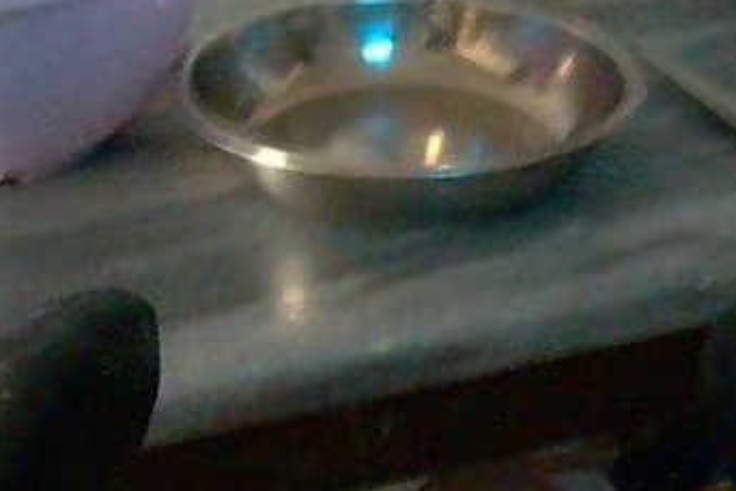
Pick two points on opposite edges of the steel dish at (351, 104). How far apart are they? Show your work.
Physical span ≈ 13.3 cm
Opposite edges: (186, 113), (642, 90)
Span in pixels = √((642 - 186)² + (113 - 90)²) = 457 px
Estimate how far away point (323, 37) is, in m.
0.310
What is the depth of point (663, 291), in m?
0.229
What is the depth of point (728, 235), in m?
0.249
